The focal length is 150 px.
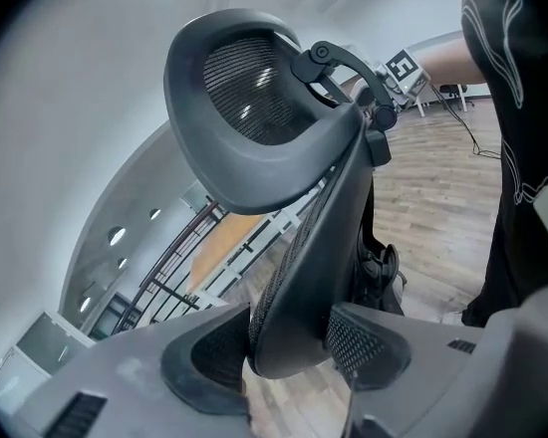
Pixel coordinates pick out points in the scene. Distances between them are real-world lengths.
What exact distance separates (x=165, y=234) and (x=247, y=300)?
6.265 meters

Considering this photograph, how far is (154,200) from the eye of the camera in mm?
5119

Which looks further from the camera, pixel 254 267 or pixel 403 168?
pixel 254 267

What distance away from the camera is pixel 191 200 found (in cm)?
725.4

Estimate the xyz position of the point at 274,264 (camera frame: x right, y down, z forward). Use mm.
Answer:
(3, 572, 1838)

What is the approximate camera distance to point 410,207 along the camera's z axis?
1034 mm

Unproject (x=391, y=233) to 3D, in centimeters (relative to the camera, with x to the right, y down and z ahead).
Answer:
(95.1, 10.6, 102.1)

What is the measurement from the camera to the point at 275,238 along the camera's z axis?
2.231 m

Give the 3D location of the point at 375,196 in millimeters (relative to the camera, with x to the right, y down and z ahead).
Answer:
(1096, -260, 1437)

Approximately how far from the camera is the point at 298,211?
2422 mm

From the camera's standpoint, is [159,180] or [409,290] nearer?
[409,290]

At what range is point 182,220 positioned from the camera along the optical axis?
6612 millimetres

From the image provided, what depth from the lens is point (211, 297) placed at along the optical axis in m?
0.995

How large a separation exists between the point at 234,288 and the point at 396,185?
8.072 feet

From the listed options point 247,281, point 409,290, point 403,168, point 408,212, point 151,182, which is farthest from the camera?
point 151,182

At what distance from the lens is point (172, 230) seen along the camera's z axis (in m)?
6.218

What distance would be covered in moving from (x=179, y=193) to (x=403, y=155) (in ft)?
25.243

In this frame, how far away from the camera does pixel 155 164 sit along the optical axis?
13.623ft

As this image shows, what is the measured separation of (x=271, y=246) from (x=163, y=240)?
6.192 meters

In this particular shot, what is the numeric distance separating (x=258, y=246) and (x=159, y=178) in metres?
5.040

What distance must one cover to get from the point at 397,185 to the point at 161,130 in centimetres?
274.5

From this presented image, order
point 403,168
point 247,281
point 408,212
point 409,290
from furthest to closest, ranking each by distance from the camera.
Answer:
point 247,281
point 403,168
point 408,212
point 409,290
